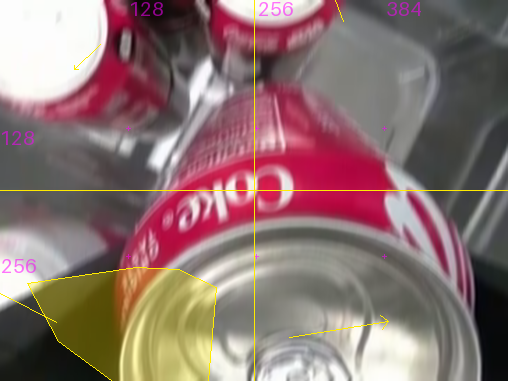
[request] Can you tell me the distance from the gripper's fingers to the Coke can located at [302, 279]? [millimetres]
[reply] 39
